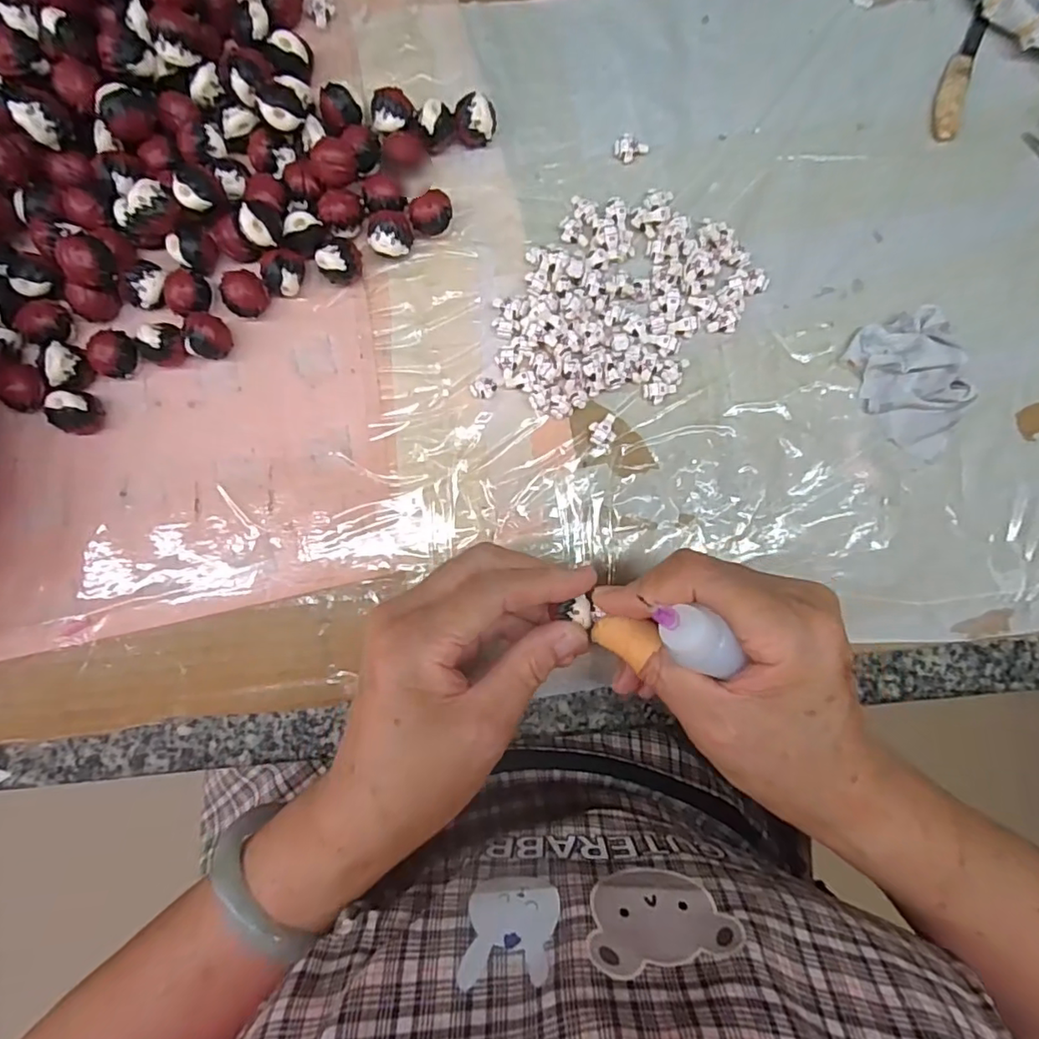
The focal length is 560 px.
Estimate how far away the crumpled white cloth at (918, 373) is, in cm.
27.3
